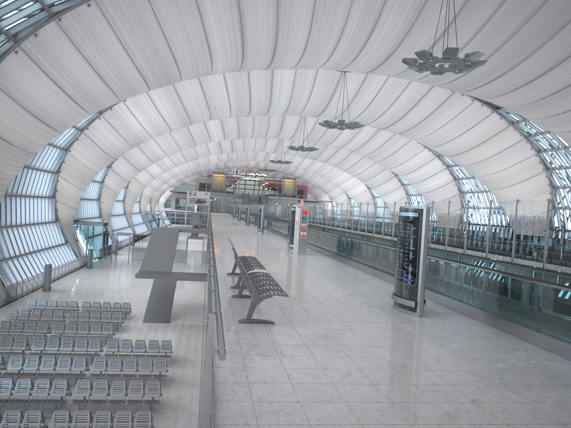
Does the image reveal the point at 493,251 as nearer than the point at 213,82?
Yes

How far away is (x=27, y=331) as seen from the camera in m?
22.2

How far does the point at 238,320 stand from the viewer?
280 inches

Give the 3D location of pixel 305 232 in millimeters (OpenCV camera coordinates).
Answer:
(786, 700, 19096)

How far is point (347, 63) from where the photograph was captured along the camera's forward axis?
33569mm

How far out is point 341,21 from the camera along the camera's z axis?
28.2 m

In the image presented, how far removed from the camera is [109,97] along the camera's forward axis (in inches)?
1194

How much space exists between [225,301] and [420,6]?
2424cm

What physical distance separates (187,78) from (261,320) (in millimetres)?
28491

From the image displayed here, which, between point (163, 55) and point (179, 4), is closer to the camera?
point (179, 4)

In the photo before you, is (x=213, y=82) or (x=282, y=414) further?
(x=213, y=82)

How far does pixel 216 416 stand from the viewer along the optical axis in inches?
154

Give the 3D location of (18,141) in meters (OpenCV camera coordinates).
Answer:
(-15.34, -4.18, 28.38)

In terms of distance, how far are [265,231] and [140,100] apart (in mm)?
16871

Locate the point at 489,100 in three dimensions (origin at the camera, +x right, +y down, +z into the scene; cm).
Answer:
(1574, -876, 3818)

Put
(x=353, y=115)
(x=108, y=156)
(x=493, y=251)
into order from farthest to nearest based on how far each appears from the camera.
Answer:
(x=353, y=115) > (x=108, y=156) > (x=493, y=251)

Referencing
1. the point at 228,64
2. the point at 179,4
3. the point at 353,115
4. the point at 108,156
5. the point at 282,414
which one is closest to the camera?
the point at 282,414

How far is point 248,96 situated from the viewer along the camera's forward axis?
46112mm

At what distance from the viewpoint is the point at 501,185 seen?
176 ft

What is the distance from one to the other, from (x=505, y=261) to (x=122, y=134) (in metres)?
41.1

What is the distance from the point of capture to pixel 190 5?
1005 inches

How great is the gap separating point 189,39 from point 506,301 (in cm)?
2437

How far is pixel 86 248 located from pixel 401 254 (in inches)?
1903
